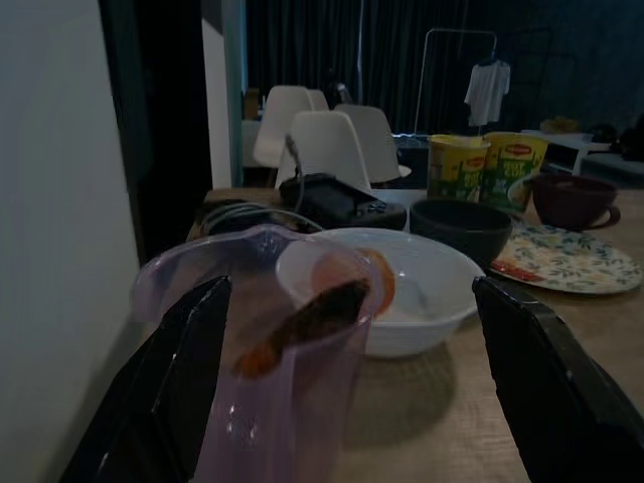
how far between point (81, 116) and point (532, 311)
[a] 1.547 m
[b] 0.672 m
[c] 1.020 m
[d] 0.443 m
[d] 0.443 m
how far between point (377, 440) and point (452, 375)
[a] 0.038 m
[b] 0.080 m
[b] 0.080 m
how far between point (469, 421) and point (439, 353)
[a] 0.180 m
[b] 0.038 m
[c] 0.064 m
[d] 0.107 m
[c] 0.064 m
Of point (81, 116) and point (550, 355), which lies nearer to the camera?
[a] point (550, 355)
[b] point (81, 116)
[a] point (550, 355)
Let me know the depth of point (532, 311).
[a] 0.330 m
[b] 0.166 m
[c] 0.083 m
[c] 0.083 m
